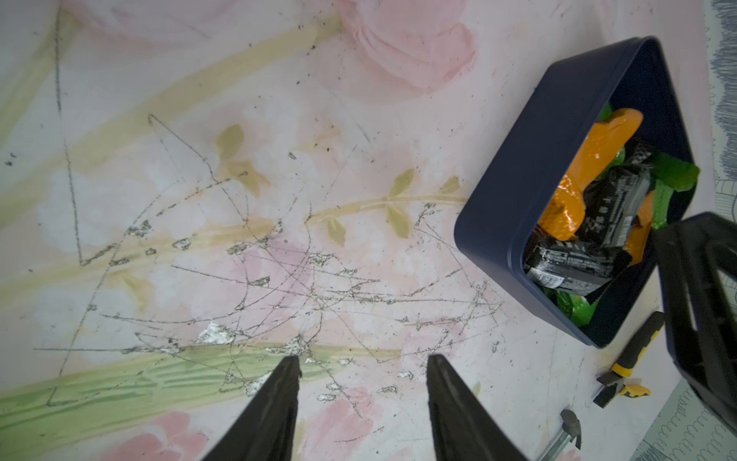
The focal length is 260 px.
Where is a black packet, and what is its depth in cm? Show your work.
Location: (574, 266)
Edges: (569, 292), (582, 241)
Size in pixels = sqrt((582 - 569)^2 + (292 - 241)^2) = 53 px
True size: about 4.1 cm
Distance from the camera = focal length * true size / size in pixels = 260 * 4.1 / 53 = 20.1 cm
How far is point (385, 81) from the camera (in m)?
0.172
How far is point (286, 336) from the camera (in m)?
0.180
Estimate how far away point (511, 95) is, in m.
0.214
